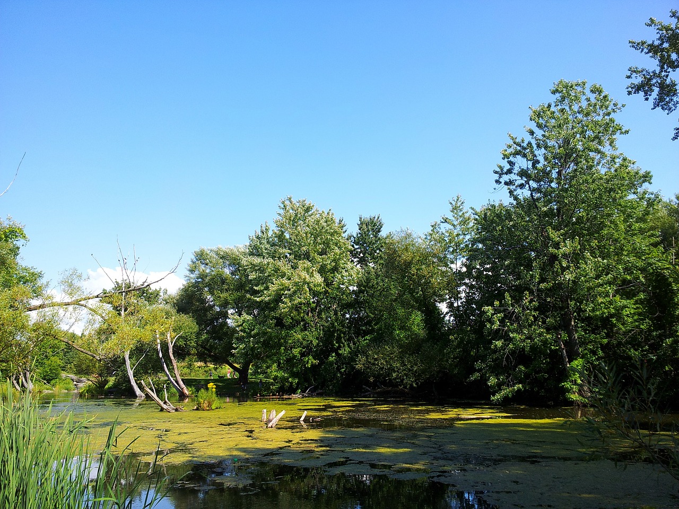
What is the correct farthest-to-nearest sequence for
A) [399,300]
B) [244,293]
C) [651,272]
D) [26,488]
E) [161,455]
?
[244,293] → [399,300] → [651,272] → [161,455] → [26,488]

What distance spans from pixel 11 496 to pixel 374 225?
102ft

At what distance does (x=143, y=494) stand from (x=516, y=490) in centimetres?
530

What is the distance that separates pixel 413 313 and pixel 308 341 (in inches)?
230

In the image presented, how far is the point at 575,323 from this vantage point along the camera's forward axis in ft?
53.1

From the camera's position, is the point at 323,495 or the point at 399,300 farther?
the point at 399,300

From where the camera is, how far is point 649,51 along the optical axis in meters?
11.1

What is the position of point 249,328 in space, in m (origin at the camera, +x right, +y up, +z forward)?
(-4.95, -4.08, 24.33)

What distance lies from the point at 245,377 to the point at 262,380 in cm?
765

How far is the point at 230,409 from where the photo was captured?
56.7 ft

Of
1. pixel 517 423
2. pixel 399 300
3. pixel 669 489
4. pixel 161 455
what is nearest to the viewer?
pixel 669 489

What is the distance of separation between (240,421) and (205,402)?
4522mm

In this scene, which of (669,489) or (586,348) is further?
(586,348)

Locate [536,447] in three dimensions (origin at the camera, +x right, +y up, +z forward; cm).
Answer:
(389, -381, 877)

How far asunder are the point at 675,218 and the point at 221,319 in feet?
98.0

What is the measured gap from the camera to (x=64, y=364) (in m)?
41.7

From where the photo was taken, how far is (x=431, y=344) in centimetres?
2188

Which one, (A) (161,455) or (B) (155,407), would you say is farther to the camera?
(B) (155,407)

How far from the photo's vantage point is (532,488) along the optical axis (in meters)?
6.10

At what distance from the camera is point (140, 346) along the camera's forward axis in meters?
28.0

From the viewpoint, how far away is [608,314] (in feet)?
50.2

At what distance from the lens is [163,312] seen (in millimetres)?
21531

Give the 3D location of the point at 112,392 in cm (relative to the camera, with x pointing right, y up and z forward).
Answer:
(-1486, -902, 2914)
